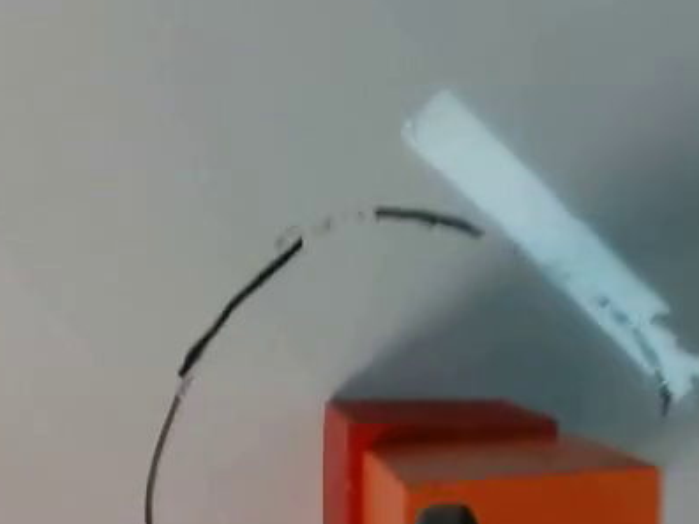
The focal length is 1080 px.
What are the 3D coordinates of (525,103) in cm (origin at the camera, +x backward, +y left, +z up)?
(-30.1, -4.9, 4.5)

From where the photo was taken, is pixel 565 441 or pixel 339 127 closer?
pixel 565 441

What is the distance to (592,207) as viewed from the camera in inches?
11.92

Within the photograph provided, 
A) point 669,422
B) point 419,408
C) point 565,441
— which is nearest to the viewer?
point 565,441

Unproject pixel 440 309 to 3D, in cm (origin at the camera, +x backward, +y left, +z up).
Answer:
(-29.7, -2.5, -1.3)

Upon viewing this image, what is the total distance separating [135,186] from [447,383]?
0.099 m

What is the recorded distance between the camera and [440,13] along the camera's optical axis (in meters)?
0.298

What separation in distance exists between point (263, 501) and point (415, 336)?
0.060 meters

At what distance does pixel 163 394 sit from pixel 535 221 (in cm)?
11.2

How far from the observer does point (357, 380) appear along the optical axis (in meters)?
0.294

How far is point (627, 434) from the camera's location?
30.4 cm

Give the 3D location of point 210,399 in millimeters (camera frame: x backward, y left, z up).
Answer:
(-291, 37, -37)

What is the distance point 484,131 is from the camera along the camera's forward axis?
299 millimetres

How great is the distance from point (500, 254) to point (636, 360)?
0.050m

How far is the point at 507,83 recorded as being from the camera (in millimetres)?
300

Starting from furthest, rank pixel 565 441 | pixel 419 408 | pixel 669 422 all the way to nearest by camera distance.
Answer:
pixel 669 422 > pixel 419 408 > pixel 565 441

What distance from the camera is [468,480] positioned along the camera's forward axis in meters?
0.197

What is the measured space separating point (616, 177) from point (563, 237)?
0.077ft

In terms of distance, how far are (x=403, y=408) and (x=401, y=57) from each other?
0.315ft

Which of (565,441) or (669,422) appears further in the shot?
(669,422)

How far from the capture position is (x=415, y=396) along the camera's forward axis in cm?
29.6

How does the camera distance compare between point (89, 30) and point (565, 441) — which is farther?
point (89, 30)

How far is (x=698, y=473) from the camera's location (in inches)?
12.07
